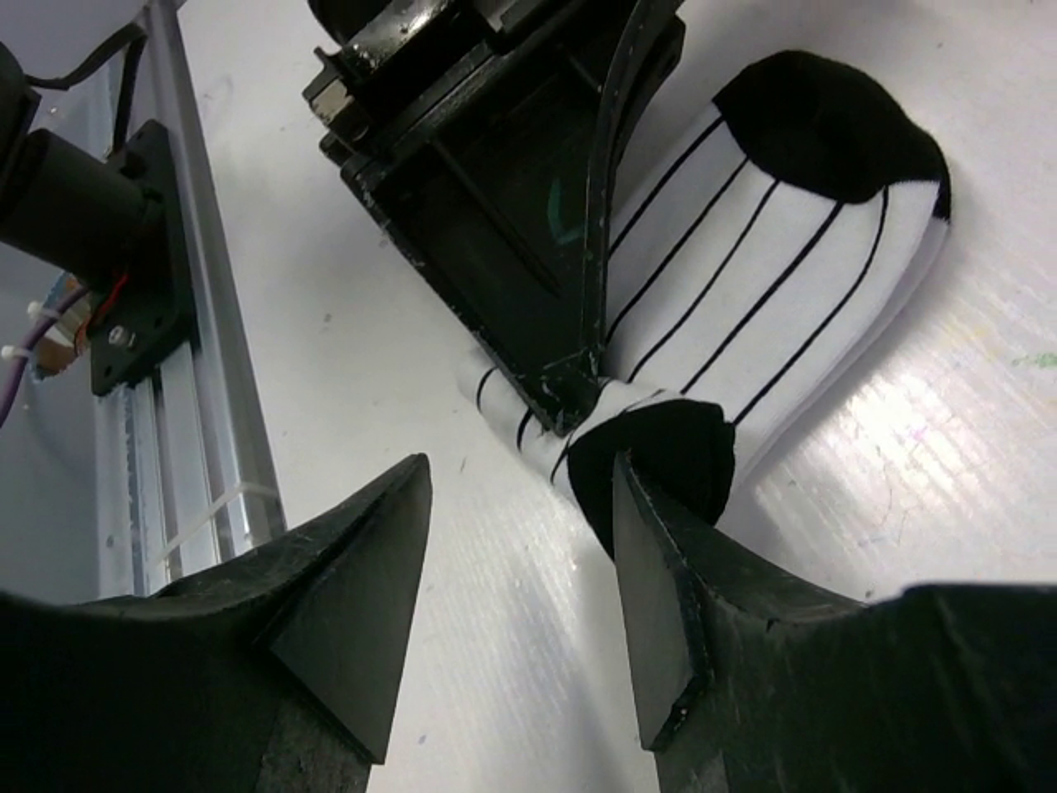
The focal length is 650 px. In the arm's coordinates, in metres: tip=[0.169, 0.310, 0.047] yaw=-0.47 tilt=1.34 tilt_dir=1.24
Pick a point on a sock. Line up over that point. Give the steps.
Sock: pixel (783, 232)
Spot straight below the gripper: (566, 496)
Error right in the image ≈ 0.061 m
Error up in the image ≈ 0.067 m
Image right, in the arm's axes = (cos(yaw), sin(yaw)) = (cos(-0.47), sin(-0.47)) = (0.892, -0.453)
Image up, in the arm's axes = (-sin(yaw), cos(yaw)) = (0.453, 0.892)
Move = error right * image right + error up * image up = 0.061 * (0.892, -0.453) + 0.067 * (0.453, 0.892) = (0.085, 0.032) m
Target = tip + move = (0.169, 0.310) + (0.085, 0.032) = (0.254, 0.342) m
Distance to move = sqrt(0.085^2 + 0.032^2) = 0.091 m
Lined up already (within 0.02 m)? 0.091 >= 0.02, so no
